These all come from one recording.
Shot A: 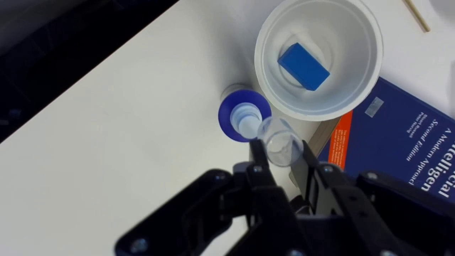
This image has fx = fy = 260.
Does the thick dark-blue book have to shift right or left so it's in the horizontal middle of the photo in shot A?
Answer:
left
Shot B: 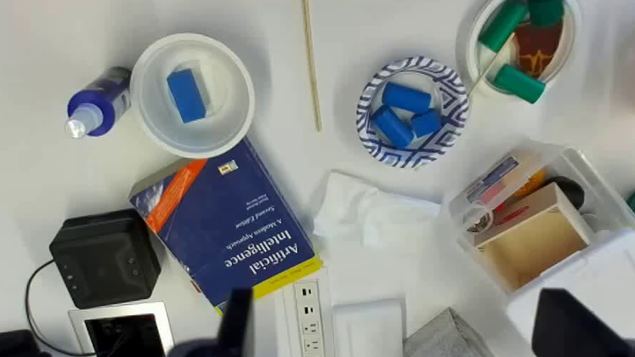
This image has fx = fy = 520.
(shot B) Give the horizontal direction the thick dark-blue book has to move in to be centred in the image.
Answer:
right
